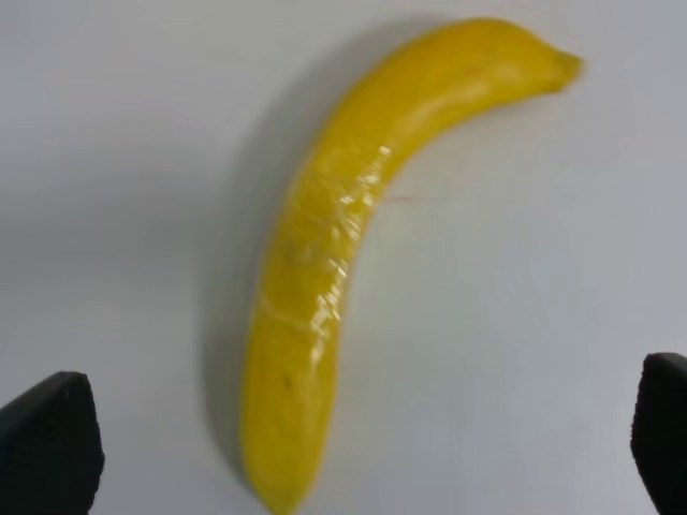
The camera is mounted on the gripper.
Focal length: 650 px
[INFO] Distance (the banana at <333, 247>, the surface at <437, 332>): 5 centimetres
[INFO] the surface at <94, 490> / the surface at <130, 383> distance: 9 centimetres
[INFO] the banana at <333, 247> z distance from camera: 19 centimetres
[INFO] distance between the surface at <43, 215> and the surface at <436, 414>: 14 centimetres
